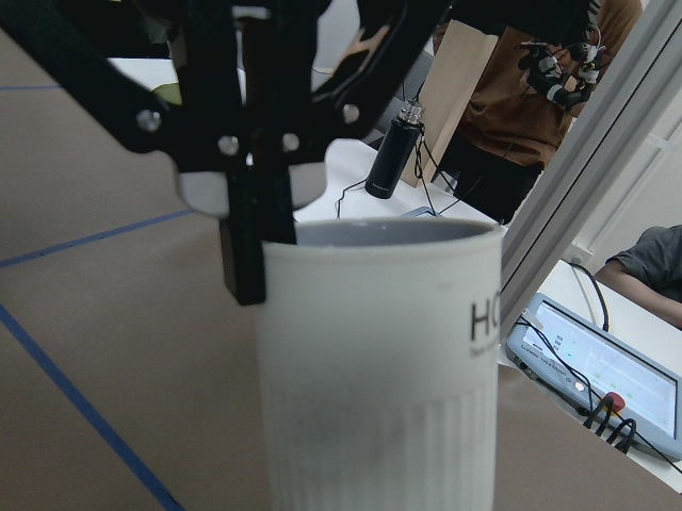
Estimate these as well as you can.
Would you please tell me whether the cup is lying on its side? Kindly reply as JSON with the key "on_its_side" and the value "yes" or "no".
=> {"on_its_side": "no"}
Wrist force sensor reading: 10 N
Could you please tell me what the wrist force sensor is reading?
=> The wrist force sensor is reading 10 N.
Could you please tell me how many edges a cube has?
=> Twelve edges
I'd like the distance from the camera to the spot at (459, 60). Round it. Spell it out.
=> One hundred fourteen centimetres.
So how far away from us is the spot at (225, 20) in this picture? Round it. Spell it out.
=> Thirteen centimetres.
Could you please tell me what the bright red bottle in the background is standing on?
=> The bottle is actually black, and it is standing on a white table.
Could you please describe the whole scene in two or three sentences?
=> A robot gripper is at a white ribbed cup above a brown surface marked with blue lines. Behind it are white tables with a bottle, some cables and a tablet-like device with a lit screen. Parts of two people can be seen in the background.
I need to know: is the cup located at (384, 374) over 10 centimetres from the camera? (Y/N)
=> Y.
